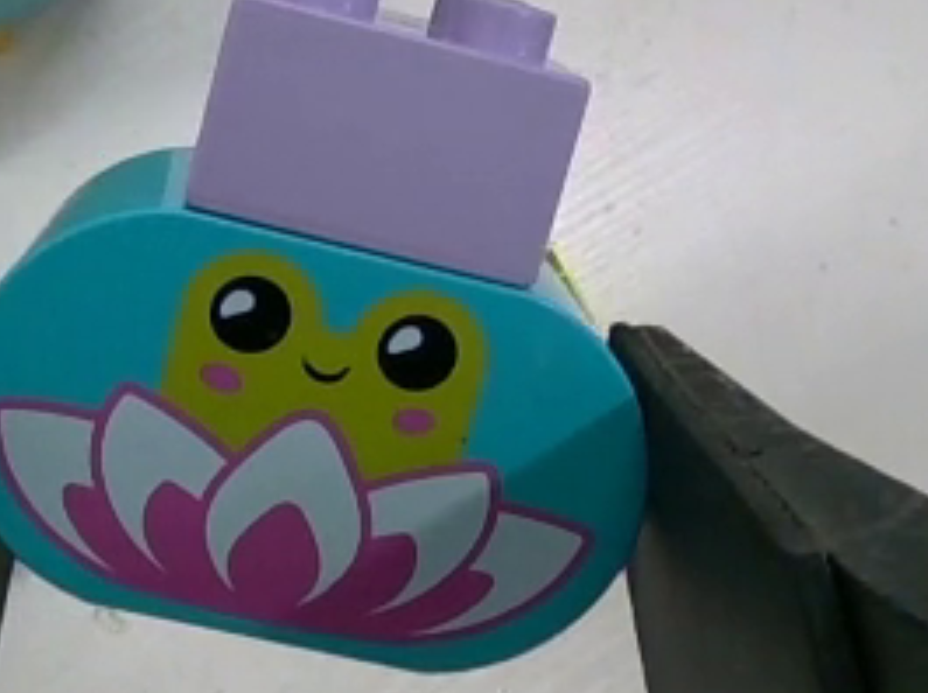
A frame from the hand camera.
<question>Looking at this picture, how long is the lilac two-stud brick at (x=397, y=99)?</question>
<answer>3.1 cm</answer>
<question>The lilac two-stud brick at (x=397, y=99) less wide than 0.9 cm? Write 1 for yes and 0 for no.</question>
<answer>0</answer>
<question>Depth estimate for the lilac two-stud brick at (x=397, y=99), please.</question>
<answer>11.5 cm</answer>
